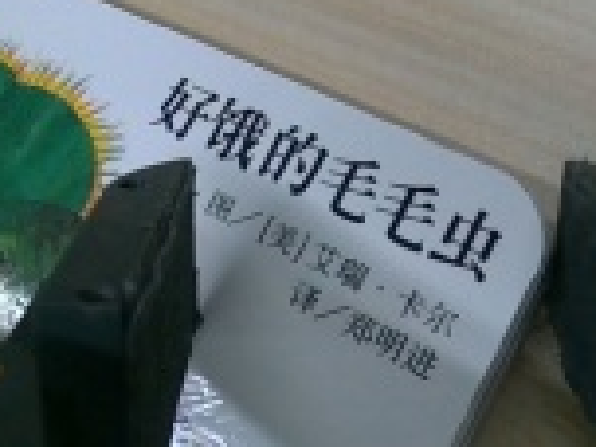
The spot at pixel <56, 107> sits 6 inches from the camera.
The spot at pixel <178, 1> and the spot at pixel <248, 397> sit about 3 inches from each other.
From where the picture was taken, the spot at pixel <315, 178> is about 4 inches away.
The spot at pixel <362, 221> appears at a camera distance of 5 inches.
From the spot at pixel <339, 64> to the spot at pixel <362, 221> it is 1 inch.
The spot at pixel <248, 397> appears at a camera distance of 4 inches.
